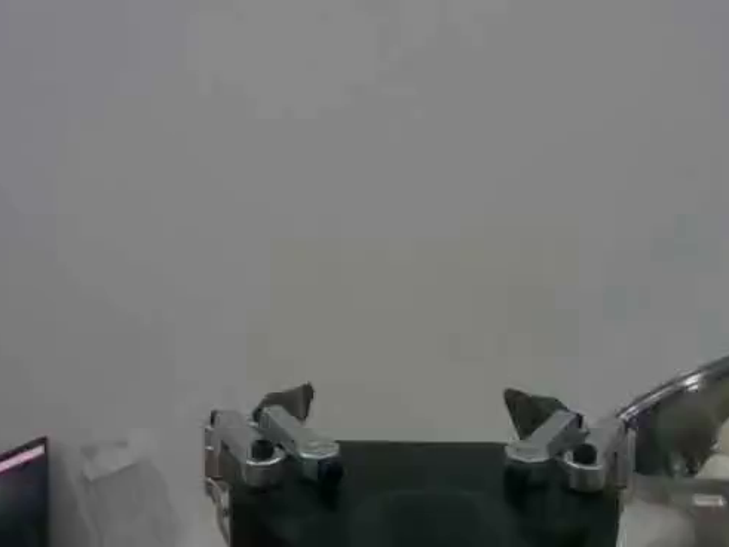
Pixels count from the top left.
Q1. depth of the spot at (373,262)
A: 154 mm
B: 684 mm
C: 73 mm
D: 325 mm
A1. B: 684 mm

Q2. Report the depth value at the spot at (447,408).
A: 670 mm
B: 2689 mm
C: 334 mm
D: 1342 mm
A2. A: 670 mm

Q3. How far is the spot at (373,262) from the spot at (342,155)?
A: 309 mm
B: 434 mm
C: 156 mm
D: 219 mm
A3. C: 156 mm

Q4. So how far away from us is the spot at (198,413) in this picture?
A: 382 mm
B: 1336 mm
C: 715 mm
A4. C: 715 mm

